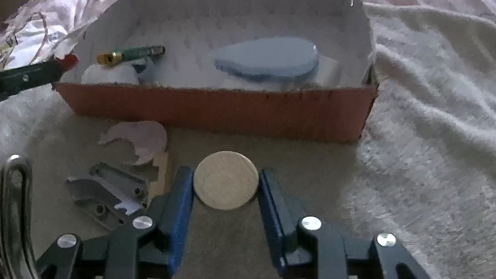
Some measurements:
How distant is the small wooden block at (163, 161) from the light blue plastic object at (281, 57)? 4.3 in
